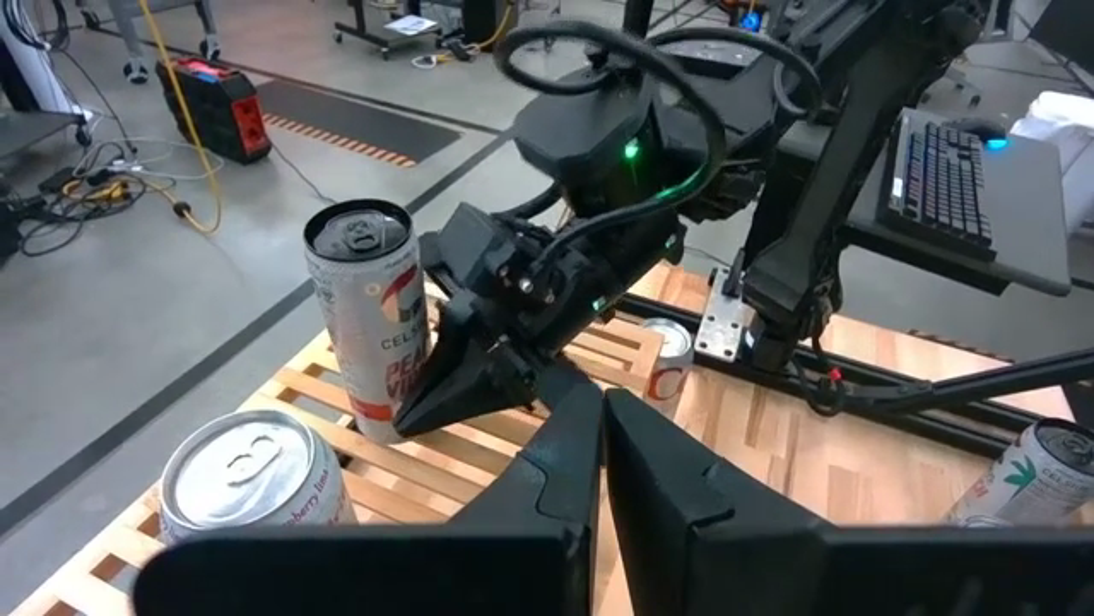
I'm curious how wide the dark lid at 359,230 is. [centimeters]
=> My estimate is 5.2 centimeters.
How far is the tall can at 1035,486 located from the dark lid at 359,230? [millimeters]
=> About 523 millimeters.
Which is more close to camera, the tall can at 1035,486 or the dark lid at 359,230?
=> The dark lid is closest.
